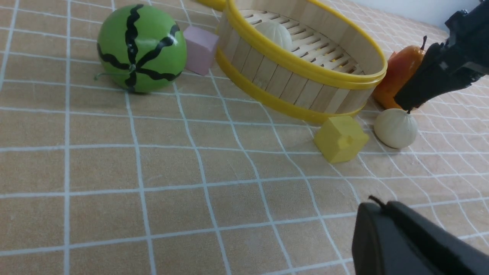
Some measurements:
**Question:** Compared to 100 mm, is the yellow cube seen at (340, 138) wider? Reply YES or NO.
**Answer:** NO.

